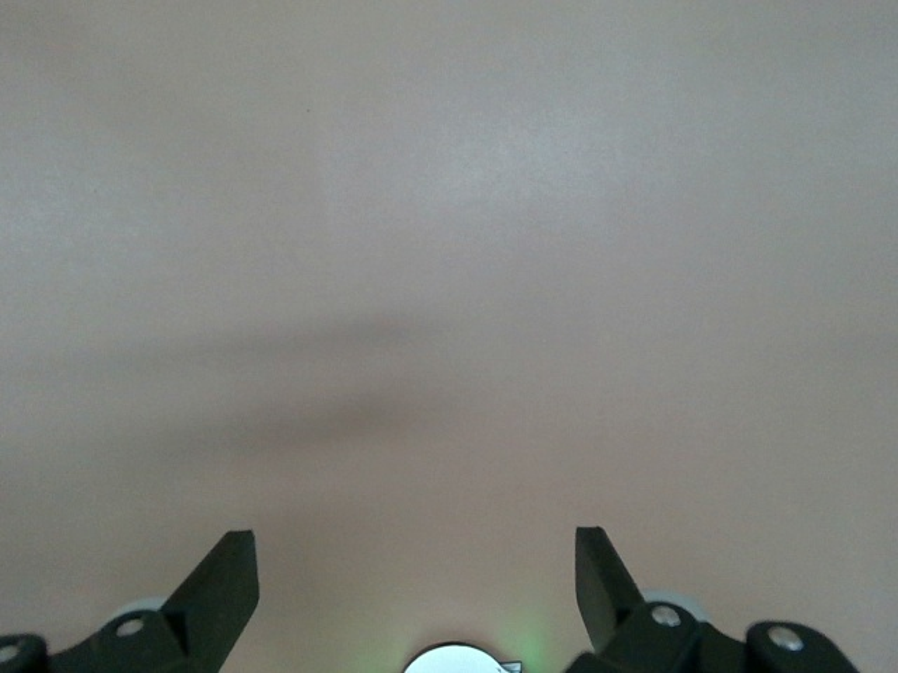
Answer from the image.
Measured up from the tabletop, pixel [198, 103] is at zero centimetres.
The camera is sixty-two centimetres above the tabletop.
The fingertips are forty-seven centimetres off the tabletop.
